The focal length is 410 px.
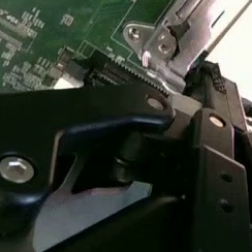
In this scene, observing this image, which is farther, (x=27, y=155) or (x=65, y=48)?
(x=65, y=48)

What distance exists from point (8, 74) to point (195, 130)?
0.373 feet

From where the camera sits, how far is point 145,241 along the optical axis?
0.255 feet

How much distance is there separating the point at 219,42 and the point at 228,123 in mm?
51

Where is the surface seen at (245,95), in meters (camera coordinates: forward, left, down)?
(0.174, -0.052, -0.013)

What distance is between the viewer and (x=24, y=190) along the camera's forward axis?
0.074 m

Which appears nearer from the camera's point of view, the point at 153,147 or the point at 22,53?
the point at 153,147

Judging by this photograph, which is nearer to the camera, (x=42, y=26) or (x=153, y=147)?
(x=153, y=147)

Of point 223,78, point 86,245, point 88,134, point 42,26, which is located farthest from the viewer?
point 42,26

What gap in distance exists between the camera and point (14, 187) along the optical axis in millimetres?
74

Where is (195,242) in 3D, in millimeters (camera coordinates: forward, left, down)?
(71, -12, 20)

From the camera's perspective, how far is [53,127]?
9.1 centimetres

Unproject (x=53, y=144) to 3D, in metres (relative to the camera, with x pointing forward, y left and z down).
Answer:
(0.087, 0.015, 0.004)

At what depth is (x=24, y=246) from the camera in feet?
0.254

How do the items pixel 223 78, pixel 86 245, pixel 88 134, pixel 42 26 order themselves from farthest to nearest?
1. pixel 42 26
2. pixel 223 78
3. pixel 88 134
4. pixel 86 245

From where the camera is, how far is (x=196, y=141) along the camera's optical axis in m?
0.106

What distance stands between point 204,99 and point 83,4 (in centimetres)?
6.7

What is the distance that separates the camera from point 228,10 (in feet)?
0.504

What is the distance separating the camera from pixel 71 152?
99 mm

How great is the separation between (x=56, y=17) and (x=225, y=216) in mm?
124

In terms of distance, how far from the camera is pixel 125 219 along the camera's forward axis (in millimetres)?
82

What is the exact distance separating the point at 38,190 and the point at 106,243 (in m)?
0.015

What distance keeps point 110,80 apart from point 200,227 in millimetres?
119
